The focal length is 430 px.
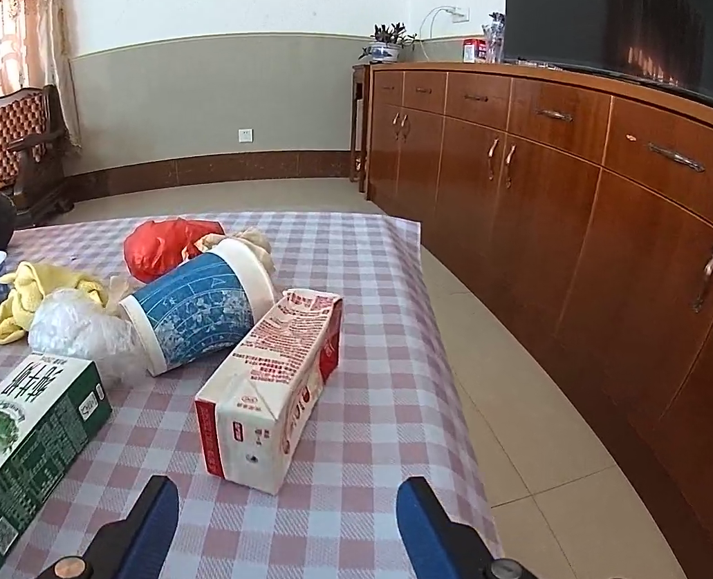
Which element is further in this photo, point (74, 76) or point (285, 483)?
point (74, 76)

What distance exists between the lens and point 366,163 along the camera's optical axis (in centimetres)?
233.6

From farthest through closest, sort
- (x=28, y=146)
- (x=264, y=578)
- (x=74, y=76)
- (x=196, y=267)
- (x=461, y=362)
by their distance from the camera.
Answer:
1. (x=74, y=76)
2. (x=28, y=146)
3. (x=461, y=362)
4. (x=196, y=267)
5. (x=264, y=578)

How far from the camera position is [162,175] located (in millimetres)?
2446

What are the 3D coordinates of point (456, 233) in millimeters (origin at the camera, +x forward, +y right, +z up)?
(1494, 358, 209)

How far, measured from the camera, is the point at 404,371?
0.267 meters

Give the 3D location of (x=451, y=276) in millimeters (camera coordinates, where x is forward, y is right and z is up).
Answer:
(1532, 346, 54)

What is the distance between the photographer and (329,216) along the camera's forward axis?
21.35 inches

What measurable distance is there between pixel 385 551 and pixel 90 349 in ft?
0.630

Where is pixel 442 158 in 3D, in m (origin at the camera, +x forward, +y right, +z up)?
(1.531, 0.330, 0.498)

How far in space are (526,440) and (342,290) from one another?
0.693m

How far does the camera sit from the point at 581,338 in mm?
933

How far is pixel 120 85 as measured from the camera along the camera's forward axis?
6.893 feet

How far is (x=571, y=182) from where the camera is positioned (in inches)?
36.51

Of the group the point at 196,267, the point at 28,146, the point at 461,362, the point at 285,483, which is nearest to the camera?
the point at 285,483

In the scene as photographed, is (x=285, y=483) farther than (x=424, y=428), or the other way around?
(x=424, y=428)

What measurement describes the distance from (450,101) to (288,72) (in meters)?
1.380

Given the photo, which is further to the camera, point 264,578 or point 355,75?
point 355,75

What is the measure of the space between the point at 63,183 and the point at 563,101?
8.473 feet

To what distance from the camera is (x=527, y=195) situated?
1.097 metres

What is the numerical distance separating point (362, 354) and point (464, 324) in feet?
3.342

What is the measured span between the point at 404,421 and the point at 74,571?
7.51 inches

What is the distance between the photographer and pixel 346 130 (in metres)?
2.650
